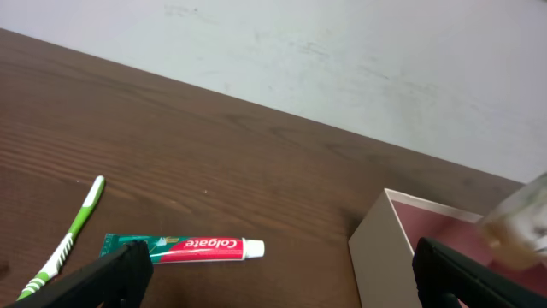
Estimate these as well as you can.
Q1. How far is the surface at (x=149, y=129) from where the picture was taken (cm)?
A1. 41.4cm

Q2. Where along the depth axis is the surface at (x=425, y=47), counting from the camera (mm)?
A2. 544mm

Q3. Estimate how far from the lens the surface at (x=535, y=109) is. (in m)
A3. 0.612m

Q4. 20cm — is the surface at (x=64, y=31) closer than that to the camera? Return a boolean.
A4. False

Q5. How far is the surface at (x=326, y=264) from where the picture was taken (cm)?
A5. 30.8cm

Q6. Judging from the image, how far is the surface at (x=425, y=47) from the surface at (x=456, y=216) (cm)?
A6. 37.7cm

